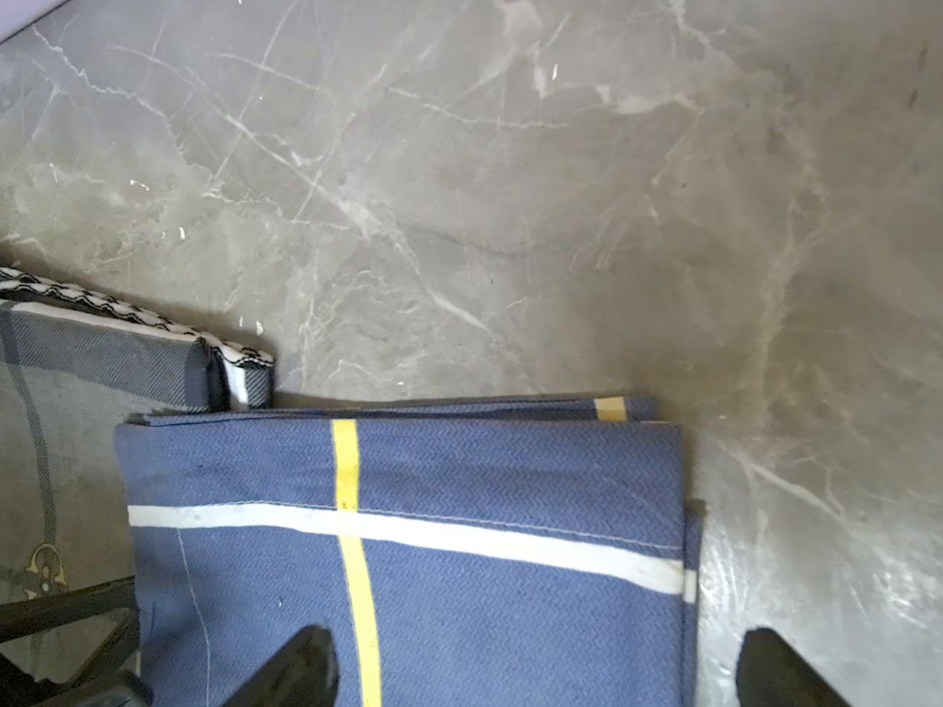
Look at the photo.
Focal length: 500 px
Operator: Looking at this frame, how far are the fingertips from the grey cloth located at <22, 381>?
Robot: Estimated at 27.3 cm.
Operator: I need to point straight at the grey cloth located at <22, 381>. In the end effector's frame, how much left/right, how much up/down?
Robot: Shift 23.3 cm to the left and 2.1 cm down.
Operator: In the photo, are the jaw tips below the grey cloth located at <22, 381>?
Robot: Yes.
